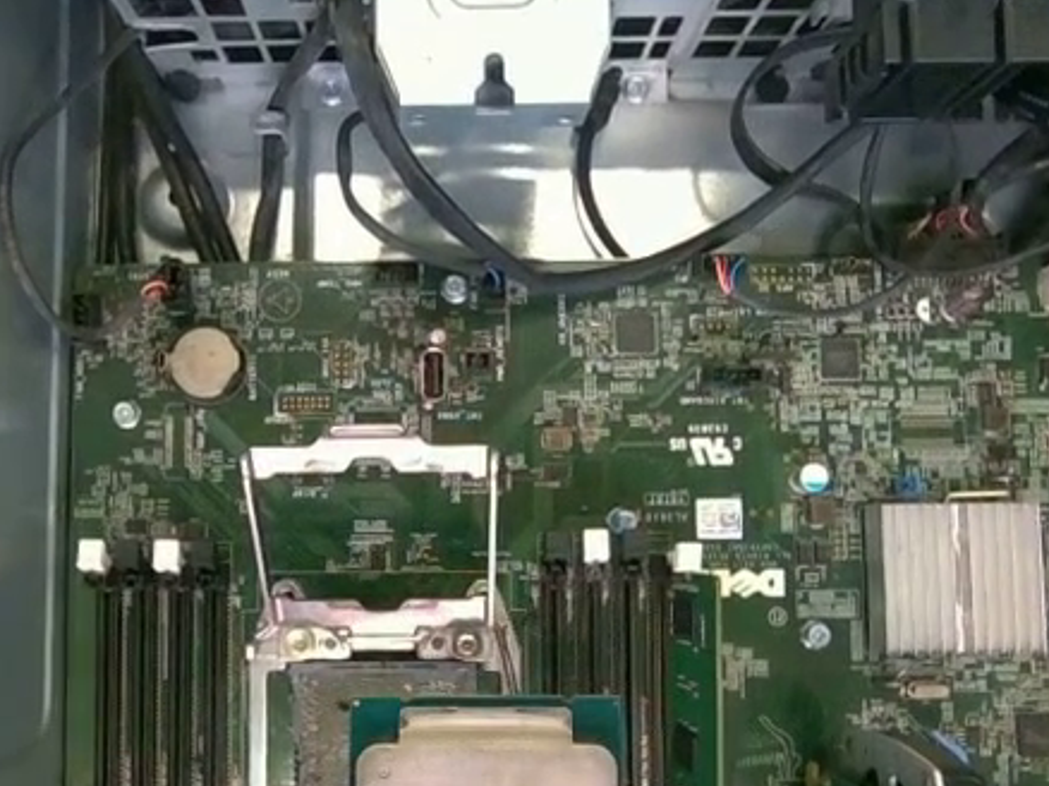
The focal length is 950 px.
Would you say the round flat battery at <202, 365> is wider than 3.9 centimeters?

No

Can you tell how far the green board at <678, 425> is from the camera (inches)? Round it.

11

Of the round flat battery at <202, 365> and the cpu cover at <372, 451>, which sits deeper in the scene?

round flat battery

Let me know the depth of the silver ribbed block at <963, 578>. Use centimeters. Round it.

26

